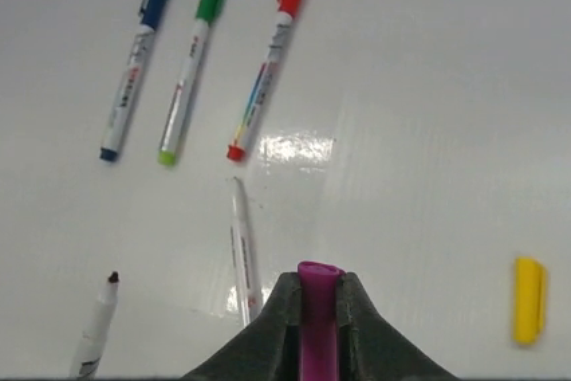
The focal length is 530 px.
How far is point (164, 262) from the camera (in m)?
0.332
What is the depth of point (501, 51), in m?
0.291
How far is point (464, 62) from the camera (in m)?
0.297
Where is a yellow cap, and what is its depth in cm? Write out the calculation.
Location: (531, 275)
Endpoints: (529, 345), (531, 258)
Size in the image = sqrt((531 - 529)^2 + (345 - 258)^2) = 87 px
Actual size ≈ 4.2 cm
Distance from the camera = focal length * actual size / size in the image = 530 * 4.2 / 87 = 25.6 cm
